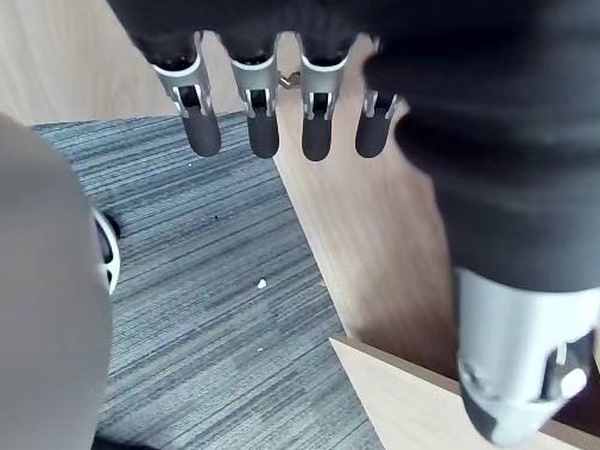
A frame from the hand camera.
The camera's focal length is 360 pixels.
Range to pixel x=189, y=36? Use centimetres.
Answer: About 9.7cm.
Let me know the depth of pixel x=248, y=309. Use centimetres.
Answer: About 63.2cm.
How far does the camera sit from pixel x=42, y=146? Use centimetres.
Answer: About 14.6cm.
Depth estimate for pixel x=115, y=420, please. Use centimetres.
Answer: About 54.1cm.
